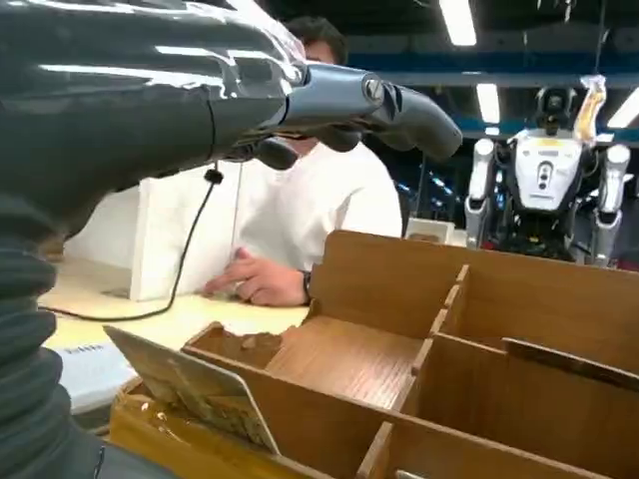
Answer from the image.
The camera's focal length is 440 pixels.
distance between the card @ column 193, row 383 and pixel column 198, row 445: 2.8 cm
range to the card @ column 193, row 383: 12.7 cm
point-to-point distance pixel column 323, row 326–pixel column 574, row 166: 144.6 cm
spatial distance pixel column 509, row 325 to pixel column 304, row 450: 13.9 cm
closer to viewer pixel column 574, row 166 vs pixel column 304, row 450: Pixel column 304, row 450
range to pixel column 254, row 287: 59.6 cm
